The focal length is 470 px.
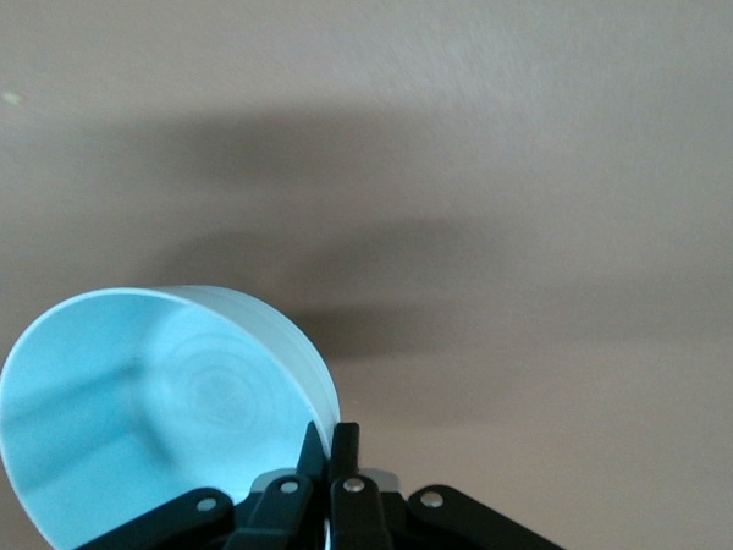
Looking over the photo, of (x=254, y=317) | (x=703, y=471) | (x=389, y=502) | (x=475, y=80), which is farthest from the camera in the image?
(x=703, y=471)

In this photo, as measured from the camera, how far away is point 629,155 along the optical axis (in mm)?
228

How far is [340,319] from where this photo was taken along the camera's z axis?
0.255 metres

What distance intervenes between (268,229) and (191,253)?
0.043 metres

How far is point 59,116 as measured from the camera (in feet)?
0.739

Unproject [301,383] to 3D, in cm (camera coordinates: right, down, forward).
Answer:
(-1.9, 3.1, 13.6)

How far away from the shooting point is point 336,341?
0.259 metres

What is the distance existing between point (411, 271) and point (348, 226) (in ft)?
0.131

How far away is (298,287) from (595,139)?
0.164 m

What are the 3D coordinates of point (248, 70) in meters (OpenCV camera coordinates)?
(-0.055, -0.095, 0.218)

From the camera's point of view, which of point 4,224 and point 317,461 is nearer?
point 317,461

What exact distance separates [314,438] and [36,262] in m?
0.197

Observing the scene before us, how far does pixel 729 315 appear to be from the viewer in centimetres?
25.2

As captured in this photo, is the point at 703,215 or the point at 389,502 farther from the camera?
the point at 703,215

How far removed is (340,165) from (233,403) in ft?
0.394

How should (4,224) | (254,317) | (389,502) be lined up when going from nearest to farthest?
(389,502) < (254,317) < (4,224)

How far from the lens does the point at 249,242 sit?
0.800ft

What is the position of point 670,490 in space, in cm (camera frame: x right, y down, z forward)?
(18.7, 13.3, 28.8)

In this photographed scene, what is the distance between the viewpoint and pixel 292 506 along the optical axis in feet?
0.358

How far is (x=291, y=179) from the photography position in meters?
0.233

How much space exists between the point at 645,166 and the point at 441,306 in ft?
0.396

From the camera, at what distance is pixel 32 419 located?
5.96 inches

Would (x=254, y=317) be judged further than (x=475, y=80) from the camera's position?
No
